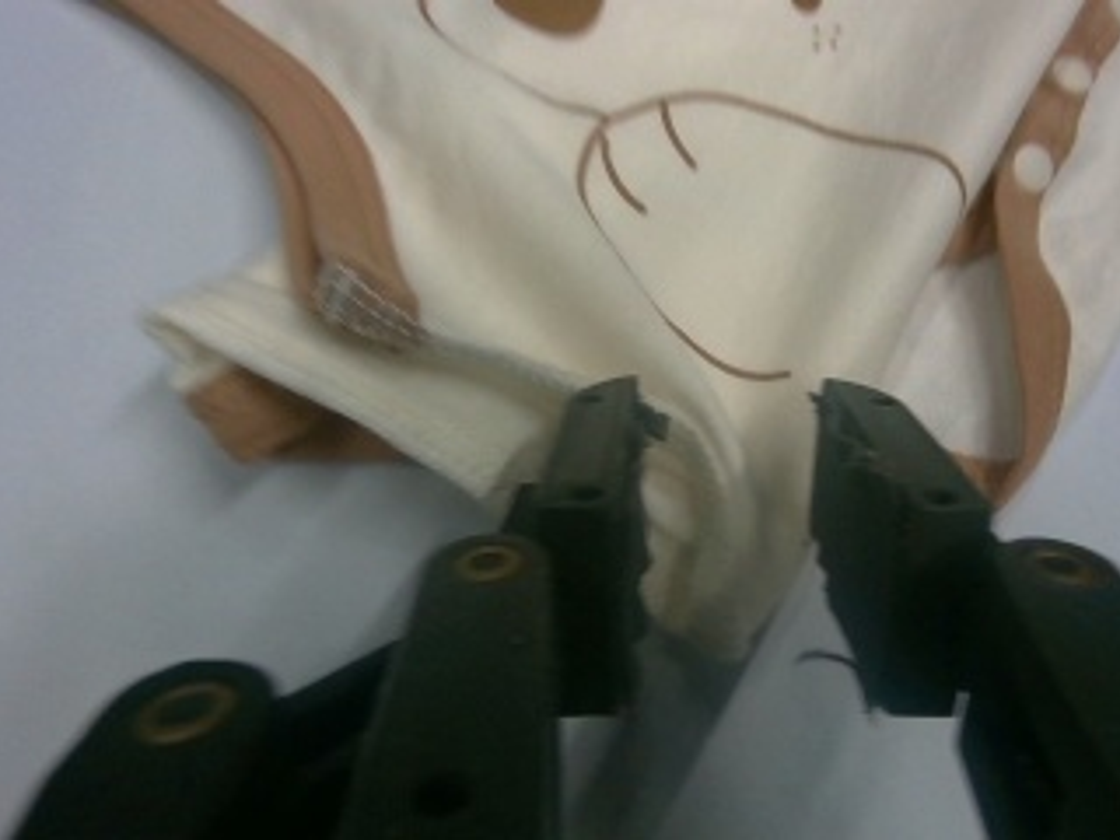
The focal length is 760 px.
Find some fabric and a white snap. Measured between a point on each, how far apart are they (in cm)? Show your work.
Fabric: pixel (736, 201), depth ≈ 13.7 cm
White snap: pixel (1030, 159), depth ≈ 14.4 cm
Gap across the image ≈ 5.8 cm
Depth gap = 14.4 − 13.7 = 0.7 cm
Total distance = √(gap across the image² + depth gap²) = √(5.8² + 0.7²) = 5.8 cm
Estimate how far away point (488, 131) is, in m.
0.124
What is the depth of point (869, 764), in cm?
10.8
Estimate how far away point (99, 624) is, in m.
0.101
